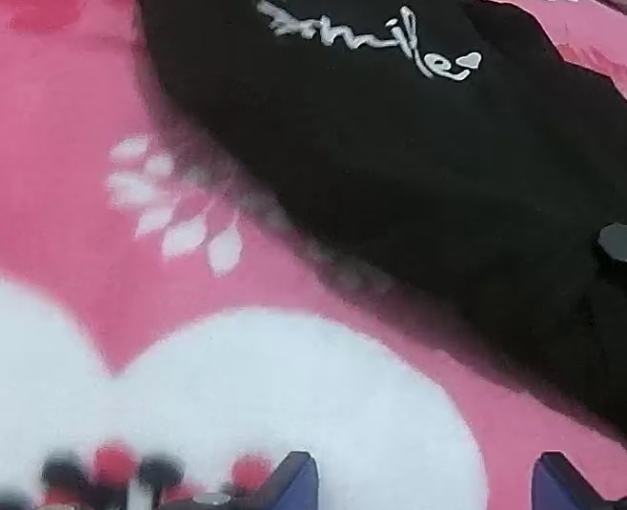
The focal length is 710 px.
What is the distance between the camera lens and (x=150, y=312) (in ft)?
0.617

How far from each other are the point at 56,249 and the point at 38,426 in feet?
0.205

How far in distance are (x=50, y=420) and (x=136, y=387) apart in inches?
0.95

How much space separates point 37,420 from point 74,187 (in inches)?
3.64

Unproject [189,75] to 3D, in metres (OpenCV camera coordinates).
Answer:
(-0.051, -0.071, 0.276)

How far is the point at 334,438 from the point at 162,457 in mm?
45

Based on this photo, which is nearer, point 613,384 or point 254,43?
point 613,384

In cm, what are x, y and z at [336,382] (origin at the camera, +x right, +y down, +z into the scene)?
(0.6, 3.5, 19.1)

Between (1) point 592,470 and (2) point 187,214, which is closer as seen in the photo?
(1) point 592,470

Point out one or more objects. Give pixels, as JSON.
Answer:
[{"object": "black garment", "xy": [420, 146]}]

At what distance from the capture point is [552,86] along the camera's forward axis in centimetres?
42.6

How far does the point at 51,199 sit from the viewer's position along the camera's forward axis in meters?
0.210

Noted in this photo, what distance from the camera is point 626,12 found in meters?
1.031

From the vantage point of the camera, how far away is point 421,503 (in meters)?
0.166

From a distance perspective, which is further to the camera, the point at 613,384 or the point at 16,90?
the point at 16,90

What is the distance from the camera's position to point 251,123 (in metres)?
0.254

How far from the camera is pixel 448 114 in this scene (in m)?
0.364

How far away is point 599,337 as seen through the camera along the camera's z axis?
0.209 m
